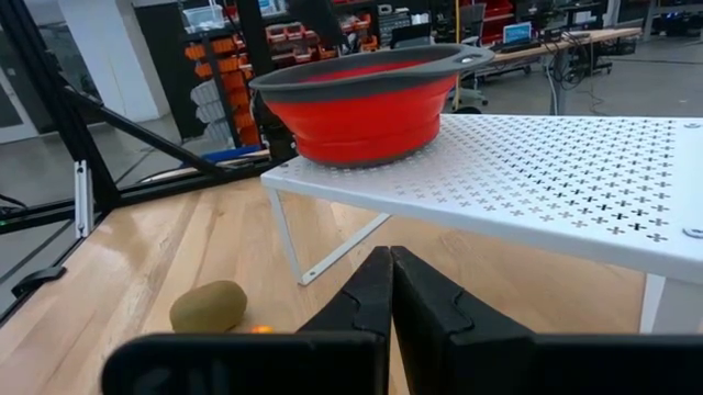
- How far would my fingertips travel in a straight line to get to the white perforated metal stand at (575, 185) in mm? Digits only.
= 174
- What does the arm have to do, in the gripper's frame, to bring its fingertips to the glossy red bowl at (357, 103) in mm?
= left 8; up 31; forward 166
